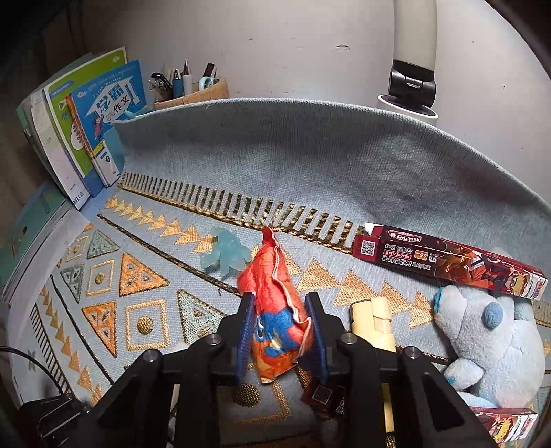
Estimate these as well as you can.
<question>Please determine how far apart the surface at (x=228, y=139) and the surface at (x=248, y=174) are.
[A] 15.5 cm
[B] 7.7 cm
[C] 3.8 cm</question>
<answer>[C] 3.8 cm</answer>
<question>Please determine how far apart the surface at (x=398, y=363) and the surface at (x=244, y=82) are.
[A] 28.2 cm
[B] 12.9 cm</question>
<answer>[A] 28.2 cm</answer>
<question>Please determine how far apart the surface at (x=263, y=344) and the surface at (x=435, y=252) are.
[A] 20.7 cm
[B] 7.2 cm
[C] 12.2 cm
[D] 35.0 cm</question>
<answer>[C] 12.2 cm</answer>
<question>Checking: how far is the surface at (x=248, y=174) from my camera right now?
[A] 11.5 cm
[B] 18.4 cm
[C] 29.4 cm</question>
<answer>[B] 18.4 cm</answer>
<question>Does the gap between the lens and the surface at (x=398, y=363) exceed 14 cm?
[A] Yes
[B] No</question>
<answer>[B] No</answer>
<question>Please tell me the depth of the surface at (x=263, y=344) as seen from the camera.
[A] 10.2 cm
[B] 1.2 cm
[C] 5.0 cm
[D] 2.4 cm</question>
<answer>[A] 10.2 cm</answer>
